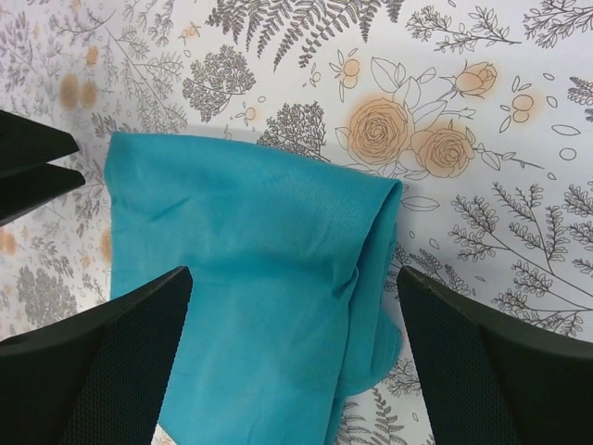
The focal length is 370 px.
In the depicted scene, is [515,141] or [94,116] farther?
[94,116]

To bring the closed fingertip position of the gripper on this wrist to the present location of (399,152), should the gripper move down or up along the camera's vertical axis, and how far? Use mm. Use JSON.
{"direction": "up", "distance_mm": 62}

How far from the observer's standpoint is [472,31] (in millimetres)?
187

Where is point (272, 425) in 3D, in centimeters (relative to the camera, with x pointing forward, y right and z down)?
(20.3, -1.3, 11.2)

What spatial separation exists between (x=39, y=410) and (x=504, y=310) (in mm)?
195

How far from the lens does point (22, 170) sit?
0.216 m

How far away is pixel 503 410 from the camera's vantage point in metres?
0.072

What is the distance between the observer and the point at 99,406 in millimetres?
81

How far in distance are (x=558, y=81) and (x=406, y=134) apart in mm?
73

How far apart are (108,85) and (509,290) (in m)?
0.381

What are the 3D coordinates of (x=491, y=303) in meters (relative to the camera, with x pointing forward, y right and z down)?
(0.188, 0.101, 0.040)

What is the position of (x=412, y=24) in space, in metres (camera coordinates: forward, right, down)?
(0.202, 0.065, -0.113)

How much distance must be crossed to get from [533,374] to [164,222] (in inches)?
9.80

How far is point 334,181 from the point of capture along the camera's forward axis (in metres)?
0.190

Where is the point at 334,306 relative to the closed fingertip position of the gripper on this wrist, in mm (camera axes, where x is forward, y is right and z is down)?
(40, 21, 22)

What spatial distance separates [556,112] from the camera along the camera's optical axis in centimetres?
17.0

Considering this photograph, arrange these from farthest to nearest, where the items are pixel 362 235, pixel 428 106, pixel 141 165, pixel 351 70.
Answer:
pixel 141 165 > pixel 351 70 > pixel 428 106 > pixel 362 235

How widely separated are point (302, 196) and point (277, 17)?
0.138 meters

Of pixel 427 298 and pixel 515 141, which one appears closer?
pixel 427 298

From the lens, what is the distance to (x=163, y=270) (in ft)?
0.891

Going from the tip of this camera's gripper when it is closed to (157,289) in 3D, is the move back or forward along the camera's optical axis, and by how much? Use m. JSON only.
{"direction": "back", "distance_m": 0.036}

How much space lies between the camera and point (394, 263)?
0.704 ft

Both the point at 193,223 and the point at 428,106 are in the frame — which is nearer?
the point at 428,106

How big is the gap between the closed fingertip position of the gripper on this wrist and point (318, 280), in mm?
49

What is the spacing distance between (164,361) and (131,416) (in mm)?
24

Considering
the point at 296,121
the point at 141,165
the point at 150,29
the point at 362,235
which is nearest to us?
the point at 362,235

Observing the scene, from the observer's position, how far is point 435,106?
198 millimetres
